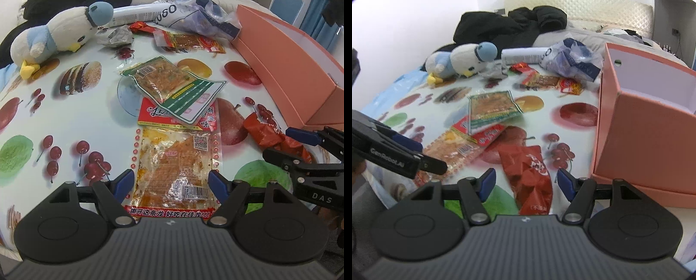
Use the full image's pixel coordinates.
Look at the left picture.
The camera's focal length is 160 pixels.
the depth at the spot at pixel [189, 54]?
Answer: Roughly 0.312 m.
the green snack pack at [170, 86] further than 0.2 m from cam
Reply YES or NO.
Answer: YES.
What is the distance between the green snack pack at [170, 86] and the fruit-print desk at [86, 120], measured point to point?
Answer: Roughly 0.133 m.
